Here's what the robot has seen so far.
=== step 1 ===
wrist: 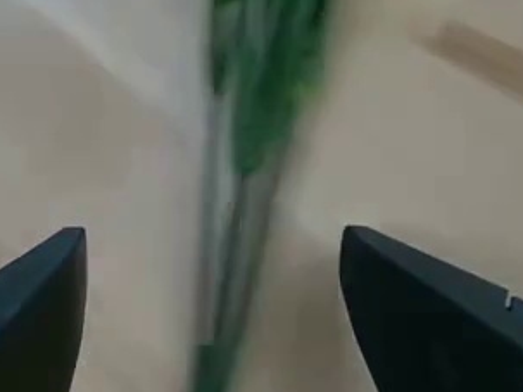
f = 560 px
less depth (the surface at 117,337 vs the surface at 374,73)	the surface at 374,73
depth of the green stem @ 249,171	13.6 cm
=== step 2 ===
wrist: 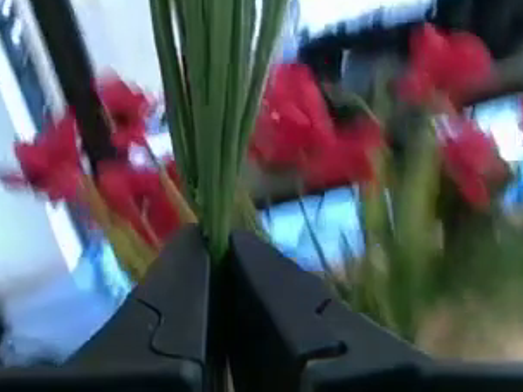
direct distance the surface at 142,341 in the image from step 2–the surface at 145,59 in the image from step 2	280.9 cm
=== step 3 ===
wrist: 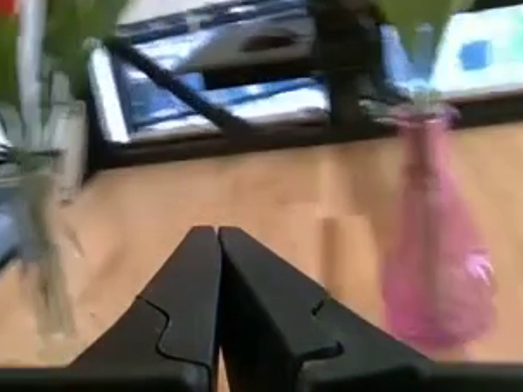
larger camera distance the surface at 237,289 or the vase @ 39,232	the vase @ 39,232
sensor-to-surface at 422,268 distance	37.7 cm
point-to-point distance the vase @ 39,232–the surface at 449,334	27.8 cm
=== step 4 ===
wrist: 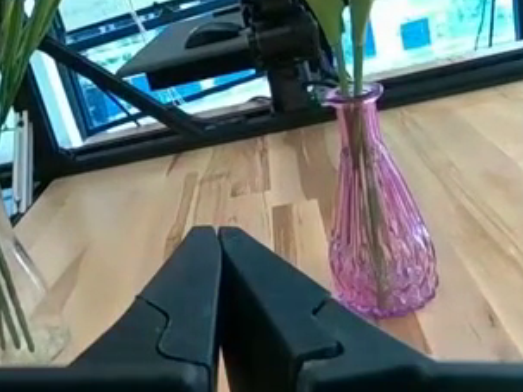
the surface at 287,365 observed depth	6.6 cm
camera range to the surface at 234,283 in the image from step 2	9.2 cm
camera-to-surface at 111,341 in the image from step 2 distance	6.4 cm
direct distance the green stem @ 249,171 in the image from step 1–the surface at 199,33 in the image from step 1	3.9 cm
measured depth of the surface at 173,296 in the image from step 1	14.3 cm
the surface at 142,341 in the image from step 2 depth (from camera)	6.4 cm
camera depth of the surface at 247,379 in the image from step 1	13.5 cm
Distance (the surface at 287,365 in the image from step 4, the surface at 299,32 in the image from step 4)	69.2 cm
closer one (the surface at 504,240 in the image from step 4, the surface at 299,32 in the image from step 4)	the surface at 504,240 in the image from step 4
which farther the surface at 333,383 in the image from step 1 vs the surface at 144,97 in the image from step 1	the surface at 144,97 in the image from step 1
